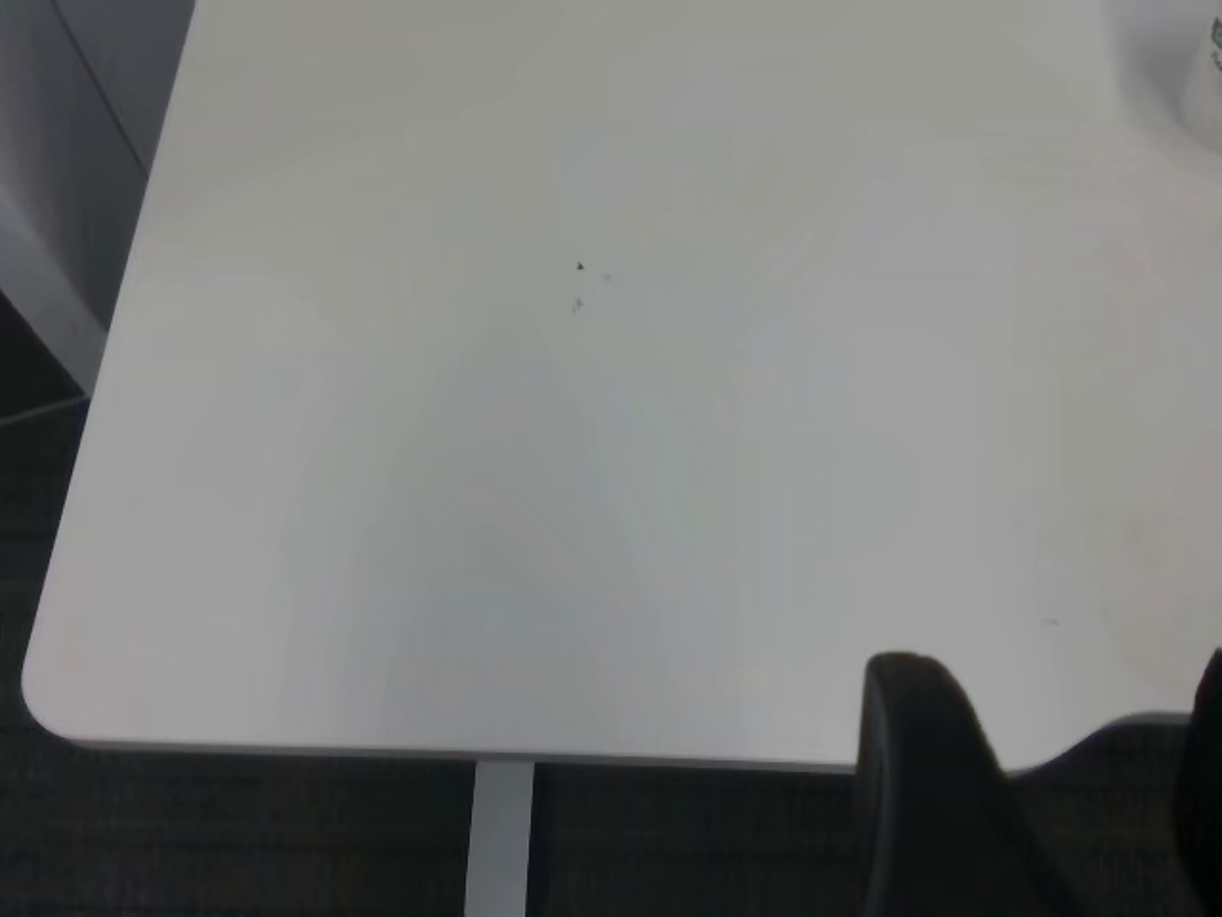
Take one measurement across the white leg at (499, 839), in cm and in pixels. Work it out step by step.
Physical size ≈ 5.9 cm
Opposite edges: (470, 838), (527, 841)
Apparent size = √((527 - 470)² + (841 - 838)²) = 57 px
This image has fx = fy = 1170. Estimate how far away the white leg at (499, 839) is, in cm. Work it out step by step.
Depth = focal length × physical size / apparent size = 1170 × 5.9 / 57 = 121.1 cm
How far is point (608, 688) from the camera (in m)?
0.480
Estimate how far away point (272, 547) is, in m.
0.511
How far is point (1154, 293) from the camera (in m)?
0.561
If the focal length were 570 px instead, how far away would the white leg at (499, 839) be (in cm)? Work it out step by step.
Depth = focal length × physical size / apparent size = 570 × 5.9 / 57 = 59.0 cm
